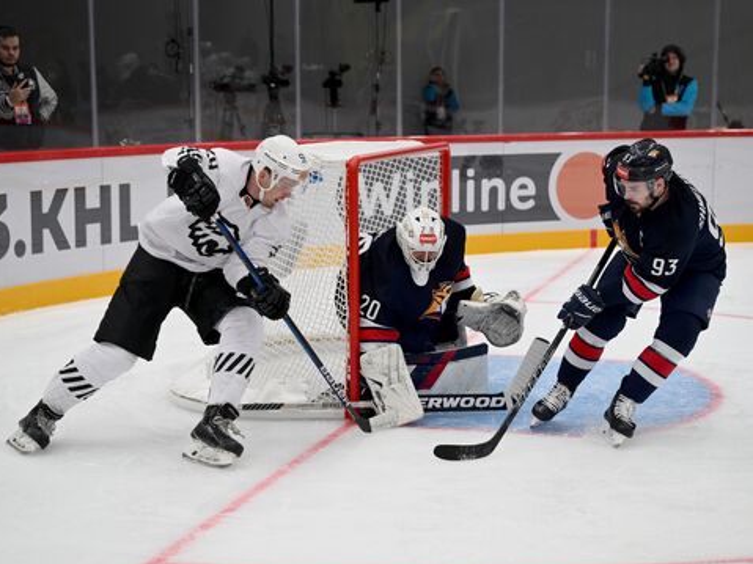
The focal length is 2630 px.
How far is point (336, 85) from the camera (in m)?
18.88
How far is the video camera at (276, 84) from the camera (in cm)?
1839.1
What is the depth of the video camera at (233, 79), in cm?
1801.6
